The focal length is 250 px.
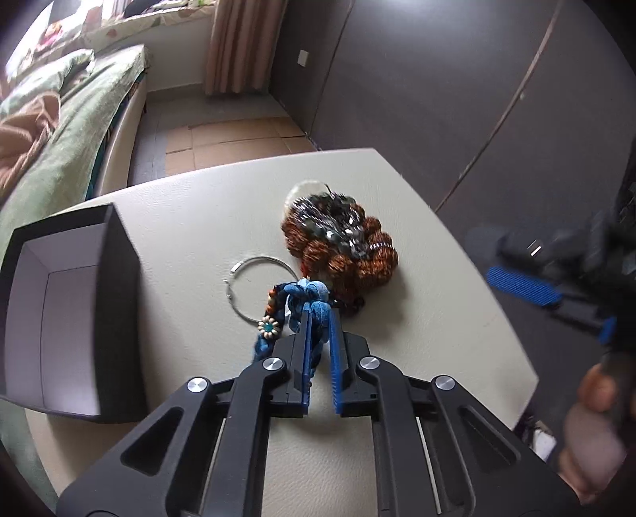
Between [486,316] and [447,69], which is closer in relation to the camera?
[486,316]

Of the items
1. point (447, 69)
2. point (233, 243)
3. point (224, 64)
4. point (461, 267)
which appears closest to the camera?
point (233, 243)

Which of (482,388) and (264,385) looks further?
(482,388)

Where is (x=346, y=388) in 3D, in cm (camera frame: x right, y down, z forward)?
(0.9, 4.3, 7.0)

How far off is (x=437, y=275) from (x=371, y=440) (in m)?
0.153

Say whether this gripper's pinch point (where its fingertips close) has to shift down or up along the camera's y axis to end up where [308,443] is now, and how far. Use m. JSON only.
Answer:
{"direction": "down", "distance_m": 0.076}

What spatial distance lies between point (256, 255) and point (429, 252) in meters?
0.160

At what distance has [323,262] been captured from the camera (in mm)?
158

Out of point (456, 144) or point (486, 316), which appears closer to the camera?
point (486, 316)

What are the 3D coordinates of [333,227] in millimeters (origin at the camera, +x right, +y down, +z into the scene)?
(11, -20, 177)

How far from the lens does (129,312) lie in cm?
11.4

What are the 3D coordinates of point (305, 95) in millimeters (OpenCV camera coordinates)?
(-66, -814, 1053)

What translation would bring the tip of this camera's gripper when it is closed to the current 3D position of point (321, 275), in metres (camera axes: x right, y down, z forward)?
(0.003, -0.021, 0.030)

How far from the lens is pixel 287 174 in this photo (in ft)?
0.773

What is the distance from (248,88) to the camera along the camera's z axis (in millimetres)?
1299

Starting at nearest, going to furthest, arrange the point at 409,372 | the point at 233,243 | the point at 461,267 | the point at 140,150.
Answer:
the point at 409,372
the point at 233,243
the point at 461,267
the point at 140,150

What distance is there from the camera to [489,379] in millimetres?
157

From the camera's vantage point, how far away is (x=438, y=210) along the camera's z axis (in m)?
0.624

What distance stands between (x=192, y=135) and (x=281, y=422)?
1.231m

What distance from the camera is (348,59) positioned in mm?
719

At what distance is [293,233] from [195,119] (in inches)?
51.49

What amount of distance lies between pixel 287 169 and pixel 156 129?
3.963 ft

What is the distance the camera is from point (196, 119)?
3.432 feet

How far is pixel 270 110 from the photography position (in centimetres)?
124.7

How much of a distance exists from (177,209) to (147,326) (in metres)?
0.102

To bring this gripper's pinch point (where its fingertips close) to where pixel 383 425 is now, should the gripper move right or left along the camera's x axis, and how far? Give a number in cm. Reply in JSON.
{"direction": "right", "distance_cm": 1.7}

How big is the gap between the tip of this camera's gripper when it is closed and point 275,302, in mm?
25
